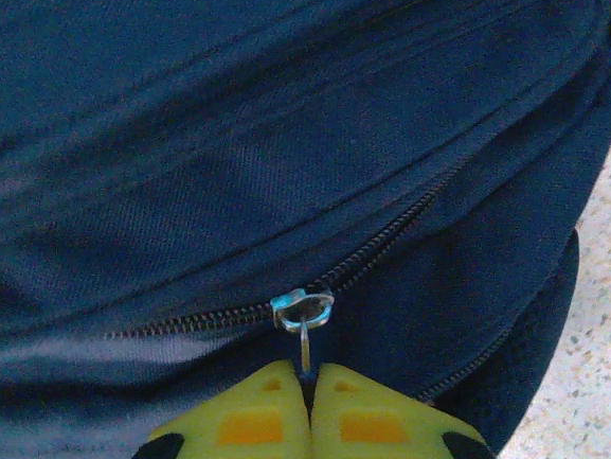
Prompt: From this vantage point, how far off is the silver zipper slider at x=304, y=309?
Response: 104 mm

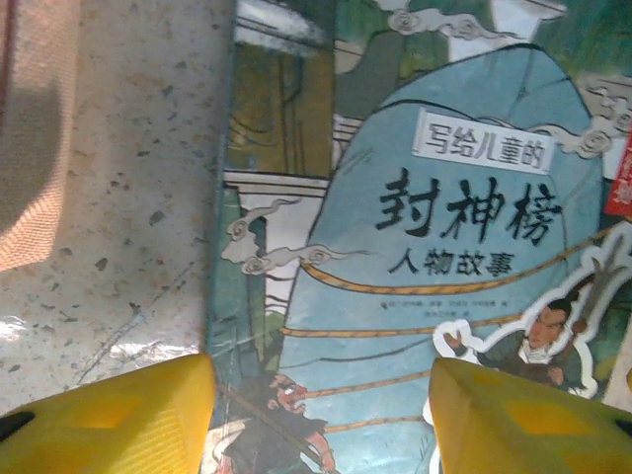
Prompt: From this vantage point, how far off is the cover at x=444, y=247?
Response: 131 mm

